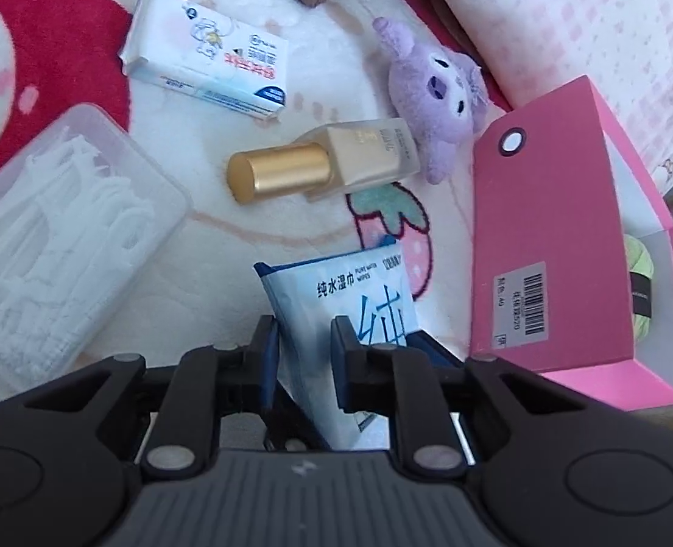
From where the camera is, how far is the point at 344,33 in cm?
26.8

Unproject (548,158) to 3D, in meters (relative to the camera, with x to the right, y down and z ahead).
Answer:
(0.146, -0.074, 0.280)

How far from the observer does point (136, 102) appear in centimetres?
17.4

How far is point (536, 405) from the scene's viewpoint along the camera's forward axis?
8.5cm

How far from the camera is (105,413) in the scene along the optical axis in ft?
0.232

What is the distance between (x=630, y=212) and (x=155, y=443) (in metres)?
0.495

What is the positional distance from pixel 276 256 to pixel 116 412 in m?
0.137

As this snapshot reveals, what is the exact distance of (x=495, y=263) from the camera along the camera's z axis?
11.45 inches

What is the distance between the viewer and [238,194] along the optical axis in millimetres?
197

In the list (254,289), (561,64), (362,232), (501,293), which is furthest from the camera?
(561,64)

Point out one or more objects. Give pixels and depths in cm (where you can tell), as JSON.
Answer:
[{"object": "bear blanket", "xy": [187, 234]}, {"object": "pink box", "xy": [547, 234], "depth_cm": 26.3}]

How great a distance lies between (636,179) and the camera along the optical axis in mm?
364

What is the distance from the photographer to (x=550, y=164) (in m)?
0.276

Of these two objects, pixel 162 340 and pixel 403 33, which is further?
pixel 403 33

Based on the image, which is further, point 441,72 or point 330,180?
point 441,72

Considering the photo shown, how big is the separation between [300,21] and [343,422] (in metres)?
0.226

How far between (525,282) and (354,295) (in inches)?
5.89

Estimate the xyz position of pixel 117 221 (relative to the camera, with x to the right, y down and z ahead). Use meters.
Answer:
(-0.073, -0.016, 0.139)
